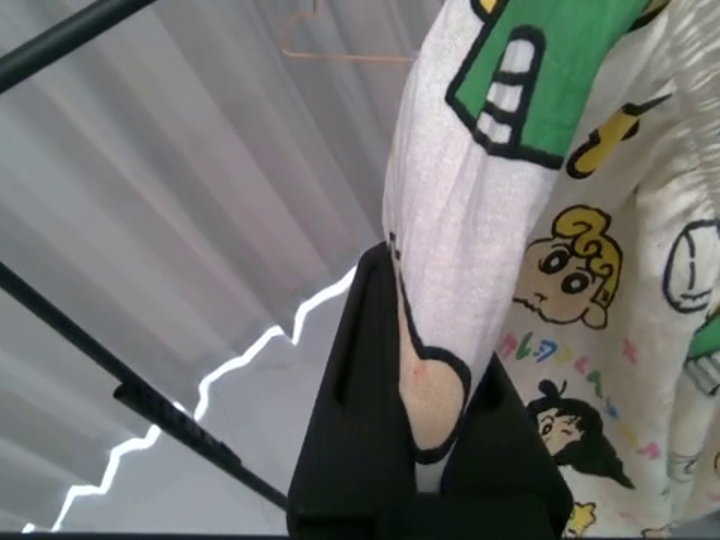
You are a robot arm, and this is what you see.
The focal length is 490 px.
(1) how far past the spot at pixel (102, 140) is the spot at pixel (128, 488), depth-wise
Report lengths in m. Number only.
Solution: 0.38
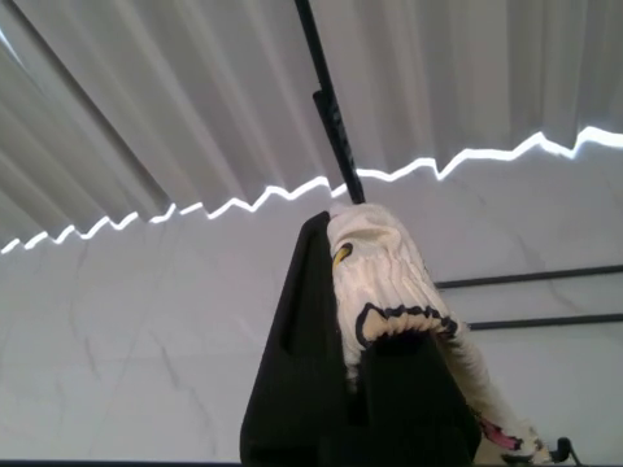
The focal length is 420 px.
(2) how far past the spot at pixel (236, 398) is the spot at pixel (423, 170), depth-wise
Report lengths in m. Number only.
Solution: 0.37
